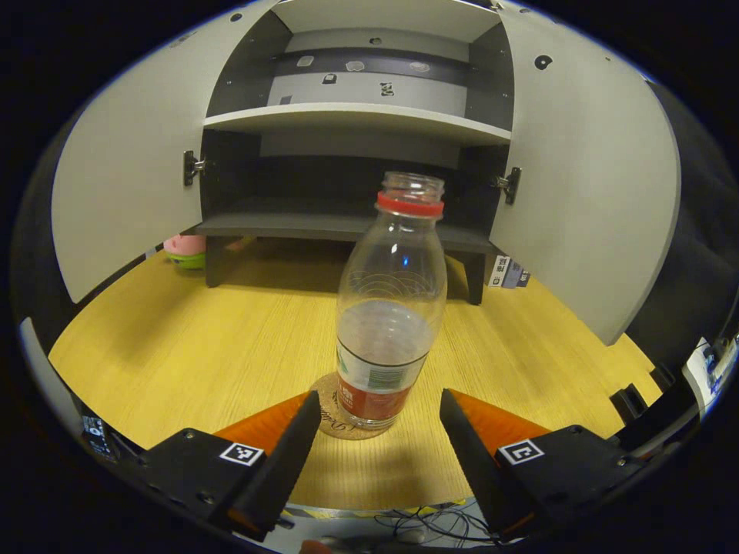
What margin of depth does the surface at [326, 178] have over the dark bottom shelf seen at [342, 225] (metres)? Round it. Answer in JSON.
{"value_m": 0.18}
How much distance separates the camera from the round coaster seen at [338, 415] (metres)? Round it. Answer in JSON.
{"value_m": 0.19}
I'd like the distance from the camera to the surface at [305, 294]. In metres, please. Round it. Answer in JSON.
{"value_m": 0.37}
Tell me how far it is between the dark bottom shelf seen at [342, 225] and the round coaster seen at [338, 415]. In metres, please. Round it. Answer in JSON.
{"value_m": 0.26}
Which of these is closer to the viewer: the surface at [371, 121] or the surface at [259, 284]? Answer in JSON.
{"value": "surface at [371, 121]"}
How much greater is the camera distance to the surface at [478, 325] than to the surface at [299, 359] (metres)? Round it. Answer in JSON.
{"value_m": 0.08}
